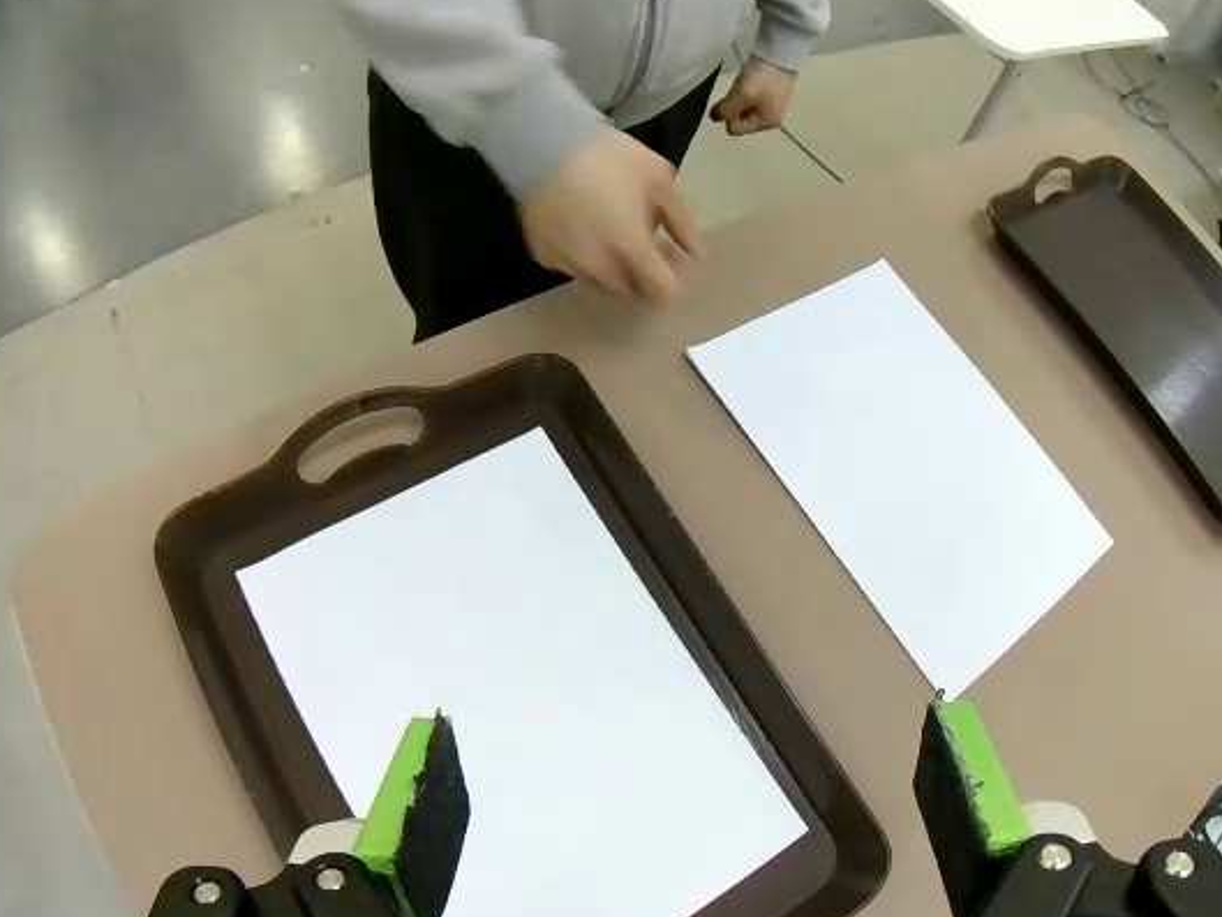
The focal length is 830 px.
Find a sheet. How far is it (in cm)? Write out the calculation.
Position in the image: (929, 488)
Opposite edges: (792, 305), (1031, 625)
Apparent size = sqrt((1031 - 792)^2 + (625 - 305)^2) = 399 px
Actual size ≈ 29.6 cm
Distance = focal length * actual size / apparent size = 830 * 29.6 / 399 = 61.6 cm
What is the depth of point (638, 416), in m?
0.55
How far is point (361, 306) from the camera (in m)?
1.57
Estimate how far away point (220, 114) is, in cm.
175.4
